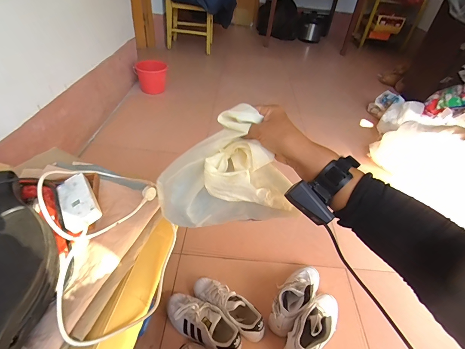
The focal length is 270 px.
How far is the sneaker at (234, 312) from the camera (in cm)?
82.0
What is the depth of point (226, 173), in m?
0.41
